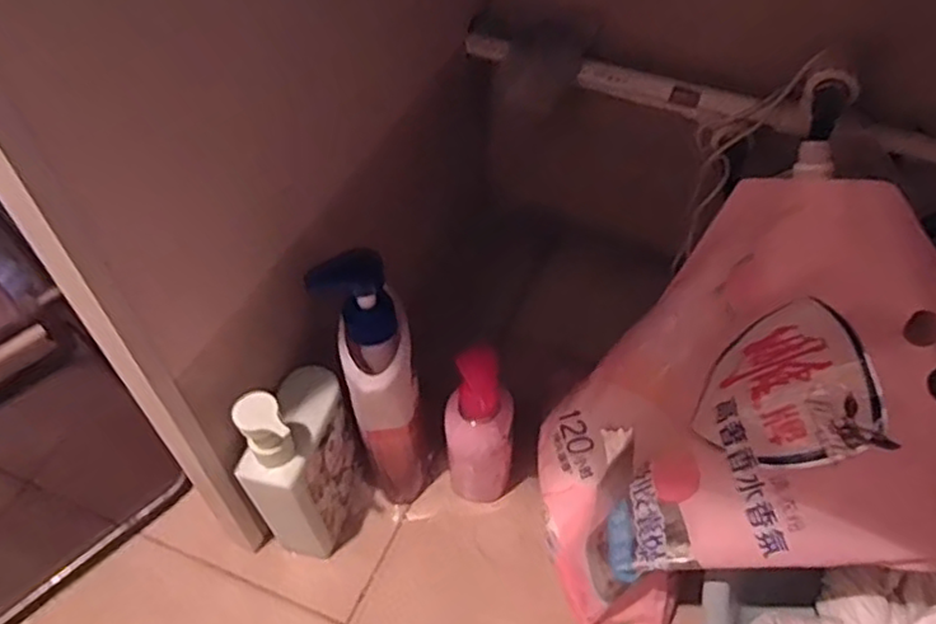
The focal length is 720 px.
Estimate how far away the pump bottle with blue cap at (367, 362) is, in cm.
56.7
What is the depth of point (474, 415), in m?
0.567
